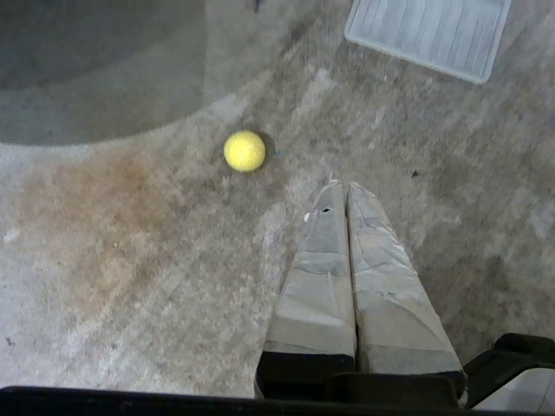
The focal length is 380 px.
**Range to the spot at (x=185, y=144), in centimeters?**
around 66.9 centimetres

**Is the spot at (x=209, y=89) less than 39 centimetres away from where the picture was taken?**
no

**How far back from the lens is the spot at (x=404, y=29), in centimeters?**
around 67.8 centimetres

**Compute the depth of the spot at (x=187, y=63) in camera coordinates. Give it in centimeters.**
around 69.1 centimetres

